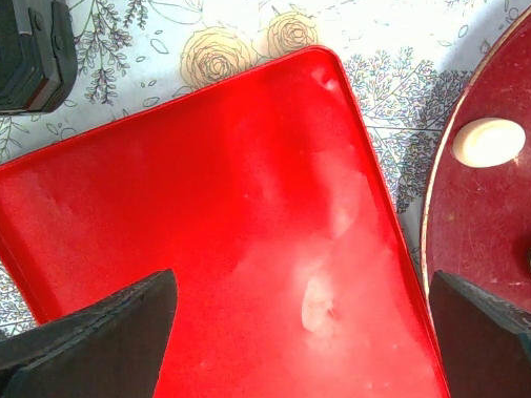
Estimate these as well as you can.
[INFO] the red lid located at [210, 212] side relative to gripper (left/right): left
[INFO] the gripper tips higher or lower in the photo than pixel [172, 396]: higher
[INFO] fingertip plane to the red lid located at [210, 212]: 8.4 centimetres
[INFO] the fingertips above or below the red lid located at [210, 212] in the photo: below
